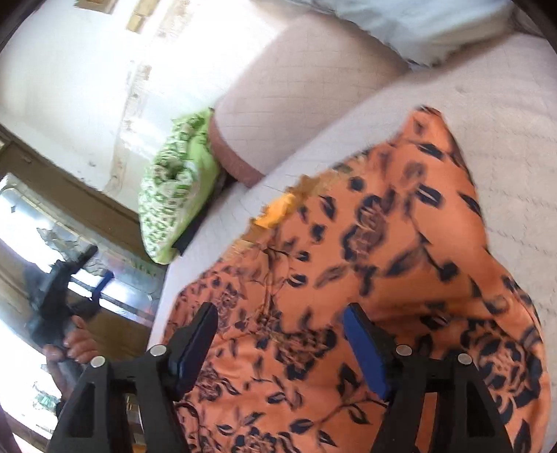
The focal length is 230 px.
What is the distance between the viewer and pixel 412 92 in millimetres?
243

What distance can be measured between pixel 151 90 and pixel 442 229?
1001 mm

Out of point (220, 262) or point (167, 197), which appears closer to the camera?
point (220, 262)

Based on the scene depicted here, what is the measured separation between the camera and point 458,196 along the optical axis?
10.8cm

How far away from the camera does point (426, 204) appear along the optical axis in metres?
0.123

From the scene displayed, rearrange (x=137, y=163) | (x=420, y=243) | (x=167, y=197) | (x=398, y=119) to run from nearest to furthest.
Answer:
(x=420, y=243), (x=398, y=119), (x=167, y=197), (x=137, y=163)

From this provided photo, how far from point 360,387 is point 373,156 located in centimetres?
21.8

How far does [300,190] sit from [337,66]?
0.875ft

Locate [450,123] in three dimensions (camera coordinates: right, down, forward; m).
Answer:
(0.181, -0.113, 0.171)

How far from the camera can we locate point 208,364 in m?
0.276

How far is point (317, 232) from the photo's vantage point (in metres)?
0.244

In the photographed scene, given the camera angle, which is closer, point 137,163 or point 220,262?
point 220,262

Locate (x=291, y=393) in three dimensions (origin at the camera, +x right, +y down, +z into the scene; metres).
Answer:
(0.012, 0.144, 0.157)

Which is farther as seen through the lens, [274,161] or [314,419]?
[274,161]

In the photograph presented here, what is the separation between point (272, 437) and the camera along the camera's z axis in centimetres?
13.1

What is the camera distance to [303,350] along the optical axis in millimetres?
178

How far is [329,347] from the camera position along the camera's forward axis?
0.162 meters

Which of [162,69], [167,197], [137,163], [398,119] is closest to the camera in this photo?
[398,119]

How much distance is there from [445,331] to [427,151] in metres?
0.132

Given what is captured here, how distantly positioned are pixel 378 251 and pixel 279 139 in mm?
398

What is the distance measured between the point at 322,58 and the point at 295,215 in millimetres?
318

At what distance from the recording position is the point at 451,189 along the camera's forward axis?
11.4 cm

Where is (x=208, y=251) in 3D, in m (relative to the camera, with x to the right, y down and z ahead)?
(-0.176, 0.062, 0.551)
